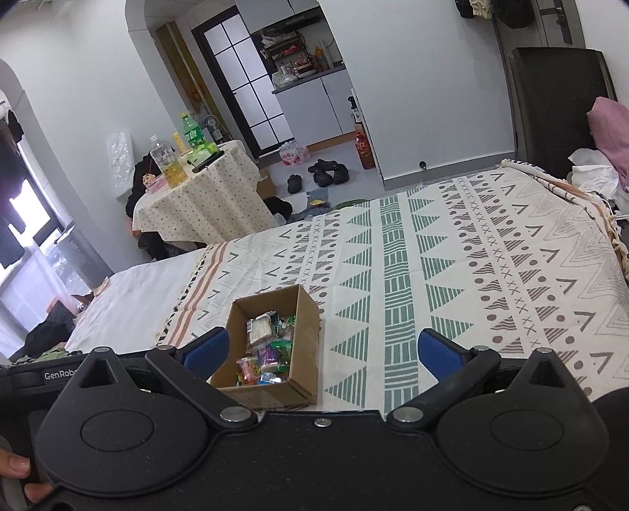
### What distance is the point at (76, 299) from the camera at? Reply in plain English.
The point at (76, 299) lies at roughly 2.02 m from the camera.

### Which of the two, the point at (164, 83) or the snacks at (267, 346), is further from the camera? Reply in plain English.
Checking the point at (164, 83) against the snacks at (267, 346), the farther from the camera turns out to be the point at (164, 83).

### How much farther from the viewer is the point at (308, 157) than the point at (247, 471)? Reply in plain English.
The depth gap between the point at (247, 471) and the farther point at (308, 157) is 2.69 m.

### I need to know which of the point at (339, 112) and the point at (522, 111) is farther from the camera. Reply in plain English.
Of the point at (339, 112) and the point at (522, 111), the one farther from the camera is the point at (339, 112).

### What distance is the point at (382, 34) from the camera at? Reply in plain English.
The distance from the camera to the point at (382, 34) is 1.22 m.

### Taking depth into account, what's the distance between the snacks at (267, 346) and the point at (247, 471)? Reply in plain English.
Straight-line distance, the snacks at (267, 346) to the point at (247, 471): 0.48 m.

